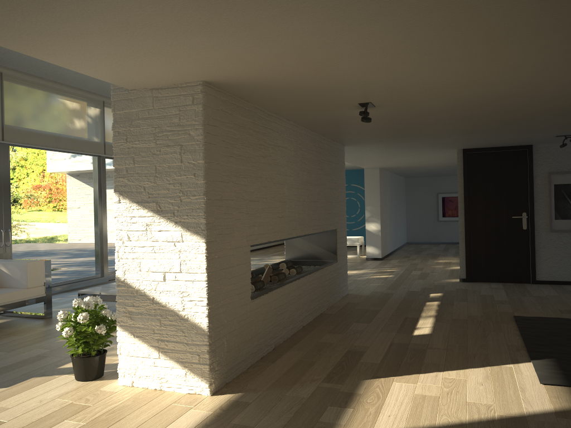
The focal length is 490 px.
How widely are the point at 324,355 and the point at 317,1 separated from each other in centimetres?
275

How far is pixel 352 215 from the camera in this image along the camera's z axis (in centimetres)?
1407

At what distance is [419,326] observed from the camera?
469 centimetres

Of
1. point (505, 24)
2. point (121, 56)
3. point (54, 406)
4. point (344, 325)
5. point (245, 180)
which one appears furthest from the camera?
point (344, 325)

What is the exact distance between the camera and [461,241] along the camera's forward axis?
7257mm

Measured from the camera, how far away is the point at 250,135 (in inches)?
146

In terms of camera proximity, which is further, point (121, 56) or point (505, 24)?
point (121, 56)

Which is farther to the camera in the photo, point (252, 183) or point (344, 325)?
point (344, 325)

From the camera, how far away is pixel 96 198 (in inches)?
313

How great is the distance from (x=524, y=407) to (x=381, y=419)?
836 millimetres

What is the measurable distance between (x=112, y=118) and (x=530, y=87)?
21.9ft

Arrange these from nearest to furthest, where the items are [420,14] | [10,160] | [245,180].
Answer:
[420,14] → [245,180] → [10,160]

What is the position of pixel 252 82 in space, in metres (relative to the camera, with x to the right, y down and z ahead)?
(-0.21, -0.79, 3.12)

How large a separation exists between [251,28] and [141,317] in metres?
1.99

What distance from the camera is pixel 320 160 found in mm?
5450

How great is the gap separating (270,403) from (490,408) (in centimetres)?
125

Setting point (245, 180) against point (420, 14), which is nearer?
point (420, 14)

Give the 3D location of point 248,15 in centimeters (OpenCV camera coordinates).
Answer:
(-15, -79, 205)

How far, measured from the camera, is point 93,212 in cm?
790

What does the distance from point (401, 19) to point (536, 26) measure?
2.16ft

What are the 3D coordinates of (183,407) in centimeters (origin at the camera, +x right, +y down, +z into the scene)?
(-60, 117, 289)

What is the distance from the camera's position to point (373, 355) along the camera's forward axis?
380 centimetres

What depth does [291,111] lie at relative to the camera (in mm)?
4111
